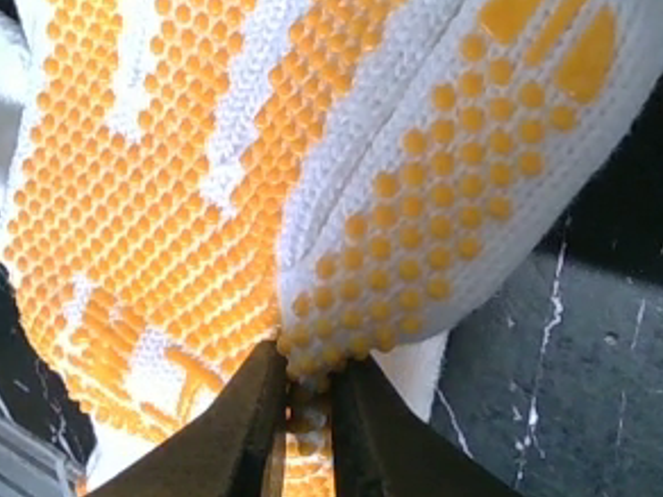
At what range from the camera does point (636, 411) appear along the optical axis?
0.159 meters

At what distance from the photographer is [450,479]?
8.8 cm

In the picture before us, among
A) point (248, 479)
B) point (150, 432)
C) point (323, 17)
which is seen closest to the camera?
point (248, 479)

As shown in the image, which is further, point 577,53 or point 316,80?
point 316,80

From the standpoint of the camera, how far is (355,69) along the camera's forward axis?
0.412ft

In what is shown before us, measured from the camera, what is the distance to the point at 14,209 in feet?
0.610

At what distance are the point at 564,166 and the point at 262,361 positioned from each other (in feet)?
0.175

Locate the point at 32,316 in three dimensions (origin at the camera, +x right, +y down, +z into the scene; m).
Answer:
(-0.064, 0.015, 0.190)

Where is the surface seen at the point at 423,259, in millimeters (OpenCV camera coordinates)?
(12, 2, 119)

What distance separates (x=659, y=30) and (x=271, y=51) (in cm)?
6.1

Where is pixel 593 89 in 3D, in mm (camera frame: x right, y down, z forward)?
(29, -18, 99)

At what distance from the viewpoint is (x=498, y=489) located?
0.085 metres

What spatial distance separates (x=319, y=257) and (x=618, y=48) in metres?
0.051

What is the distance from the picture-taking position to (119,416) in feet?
0.609

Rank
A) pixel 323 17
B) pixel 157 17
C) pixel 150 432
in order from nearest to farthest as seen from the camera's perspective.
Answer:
pixel 323 17 < pixel 157 17 < pixel 150 432

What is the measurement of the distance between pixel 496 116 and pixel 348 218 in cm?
2.6

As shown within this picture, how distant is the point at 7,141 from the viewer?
0.202 m

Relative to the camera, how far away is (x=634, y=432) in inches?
6.39

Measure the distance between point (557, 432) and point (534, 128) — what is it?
0.284 ft

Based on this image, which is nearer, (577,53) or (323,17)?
(577,53)

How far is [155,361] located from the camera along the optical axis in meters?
0.173

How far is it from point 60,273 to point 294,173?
0.224ft
